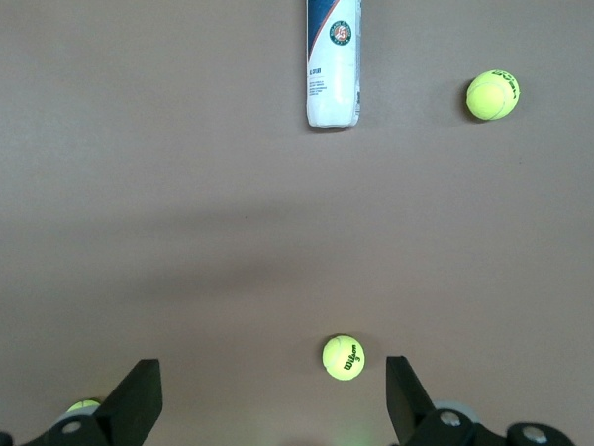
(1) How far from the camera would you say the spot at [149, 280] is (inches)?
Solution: 25.1 inches
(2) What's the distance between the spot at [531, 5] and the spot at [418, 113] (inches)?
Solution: 8.3 inches
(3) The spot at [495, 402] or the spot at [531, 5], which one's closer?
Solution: The spot at [531, 5]
